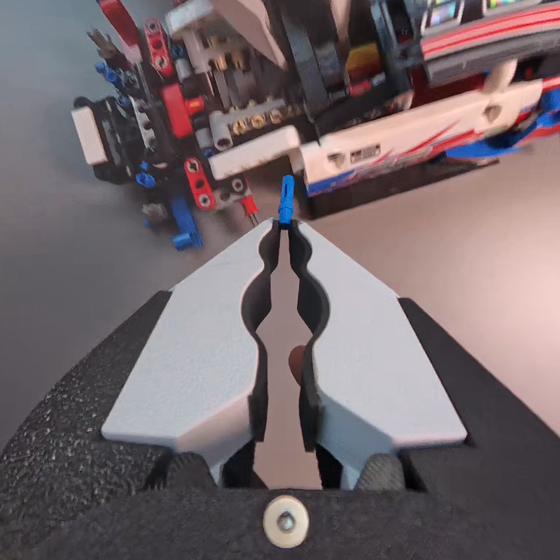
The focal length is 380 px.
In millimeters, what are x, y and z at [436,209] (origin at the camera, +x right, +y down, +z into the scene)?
(80, -37, 189)

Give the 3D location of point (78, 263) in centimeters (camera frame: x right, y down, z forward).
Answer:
(-10.2, -1.0, 19.5)

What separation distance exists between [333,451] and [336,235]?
0.13 m

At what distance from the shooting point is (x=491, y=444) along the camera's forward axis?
0.209 feet

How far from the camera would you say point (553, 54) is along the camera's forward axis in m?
0.12

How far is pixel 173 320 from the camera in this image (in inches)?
3.48

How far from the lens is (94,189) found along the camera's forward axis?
0.19 m

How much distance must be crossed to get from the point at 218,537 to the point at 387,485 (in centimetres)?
2.5

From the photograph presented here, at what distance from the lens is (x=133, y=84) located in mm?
167

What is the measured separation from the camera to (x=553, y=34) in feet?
0.38

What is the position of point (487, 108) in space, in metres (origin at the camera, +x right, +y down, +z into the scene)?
(0.081, -0.068, 0.141)

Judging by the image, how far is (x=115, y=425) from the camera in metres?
0.07

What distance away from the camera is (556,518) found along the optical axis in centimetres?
5.5

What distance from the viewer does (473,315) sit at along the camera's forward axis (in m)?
0.19
